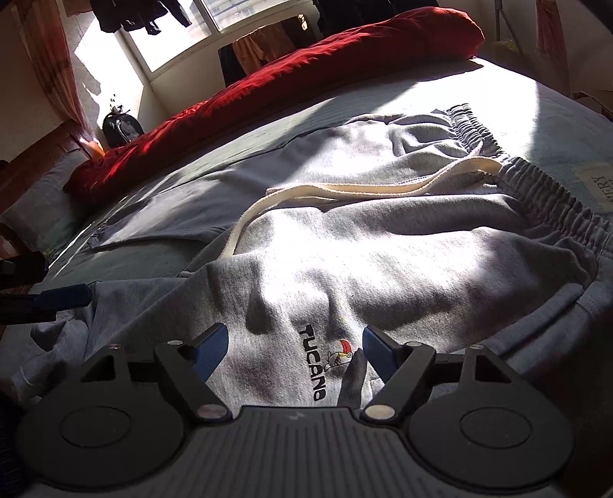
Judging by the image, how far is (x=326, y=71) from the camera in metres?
0.651

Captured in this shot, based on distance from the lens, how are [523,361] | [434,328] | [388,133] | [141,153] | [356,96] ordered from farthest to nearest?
[141,153] → [356,96] → [388,133] → [434,328] → [523,361]

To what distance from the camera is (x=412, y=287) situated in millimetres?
166

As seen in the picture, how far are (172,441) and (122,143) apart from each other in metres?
2.110

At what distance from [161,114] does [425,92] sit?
2600 millimetres

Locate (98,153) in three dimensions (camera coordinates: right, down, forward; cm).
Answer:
(-124.3, -69.2, 136.6)

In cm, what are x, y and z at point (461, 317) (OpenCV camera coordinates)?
(9.6, 3.1, 14.4)

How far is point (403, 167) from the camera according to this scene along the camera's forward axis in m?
0.251

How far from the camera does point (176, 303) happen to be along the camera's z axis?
7.89 inches

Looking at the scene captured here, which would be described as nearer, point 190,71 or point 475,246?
point 475,246

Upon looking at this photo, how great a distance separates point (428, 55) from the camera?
23.01 inches

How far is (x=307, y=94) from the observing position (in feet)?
2.286

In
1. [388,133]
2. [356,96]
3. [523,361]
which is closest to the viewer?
[523,361]

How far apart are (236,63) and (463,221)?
6.212 feet

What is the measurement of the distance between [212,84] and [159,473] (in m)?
2.692

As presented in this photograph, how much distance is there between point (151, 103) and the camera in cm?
208.2

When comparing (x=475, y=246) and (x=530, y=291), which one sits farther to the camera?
(x=475, y=246)

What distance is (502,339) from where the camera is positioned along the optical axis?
0.411ft

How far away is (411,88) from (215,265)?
55.8 cm

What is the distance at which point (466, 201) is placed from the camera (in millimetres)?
186

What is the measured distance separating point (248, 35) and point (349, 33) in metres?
0.952

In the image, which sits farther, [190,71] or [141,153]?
[190,71]

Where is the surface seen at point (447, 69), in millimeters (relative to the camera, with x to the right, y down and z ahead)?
(389, -504, 536)
